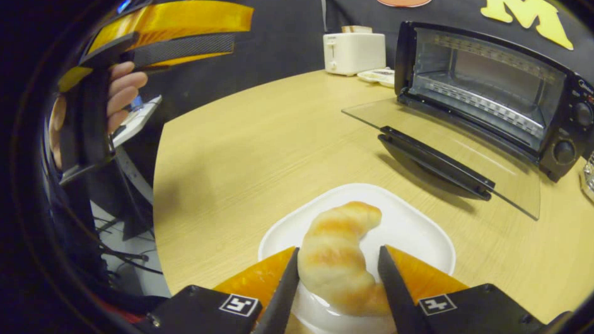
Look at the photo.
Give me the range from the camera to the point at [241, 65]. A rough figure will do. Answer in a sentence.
From the lens, the point at [241, 65] is about 89 cm away.

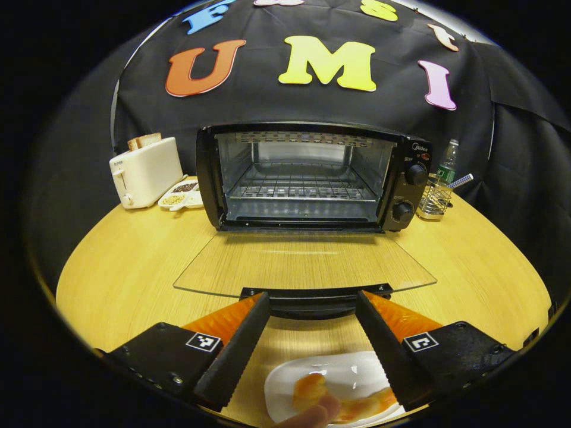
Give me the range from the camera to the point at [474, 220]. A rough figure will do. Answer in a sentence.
From the lens, the point at [474, 220] is about 33 cm away.

